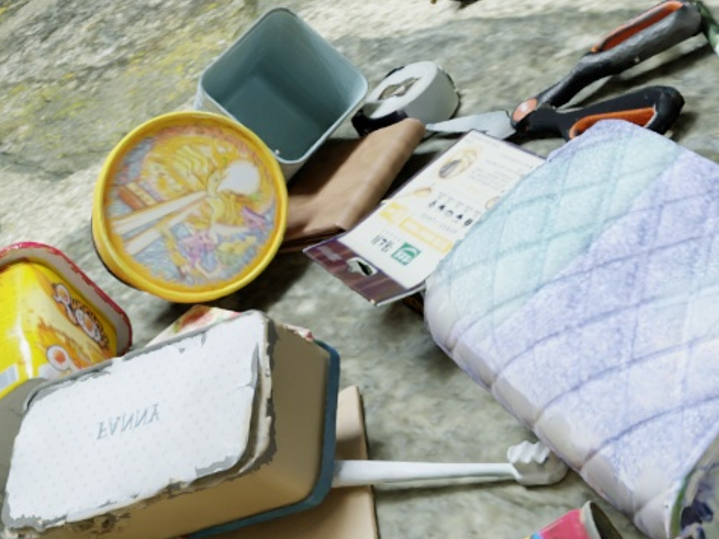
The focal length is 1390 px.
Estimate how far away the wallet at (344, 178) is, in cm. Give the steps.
Opposite edges: (281, 251), (413, 119)
Real span ≈ 12.5 cm
Span in the image = √((413 - 281)² + (251 - 119)²) = 187 px
Distance from the camera = focal length × real span / span in the image = 1390 × 12.5 / 187 = 92.9 cm
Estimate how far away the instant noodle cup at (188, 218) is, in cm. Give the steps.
Opposite edges: (91, 206), (287, 206)
Real span ≈ 12.8 cm
Span in the image = 287 - 91 = 196 px
Distance from the camera = focal length × real span / span in the image = 1390 × 12.8 / 196 = 90.8 cm
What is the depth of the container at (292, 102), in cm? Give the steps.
Opposite edges: (226, 49), (329, 139)
Real span ≈ 9.7 cm
Span in the image = √((329 - 226)² + (139 - 49)²) = 137 px
Distance from the camera = focal length × real span / span in the image = 1390 × 9.7 / 137 = 98.4 cm
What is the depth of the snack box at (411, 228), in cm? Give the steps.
Opposite edges: (345, 284), (530, 153)
Real span ≈ 12.6 cm
Span in the image = √((530 - 345)² + (284 - 153)²) = 227 px
Distance from the camera = focal length × real span / span in the image = 1390 × 12.6 / 227 = 77.2 cm
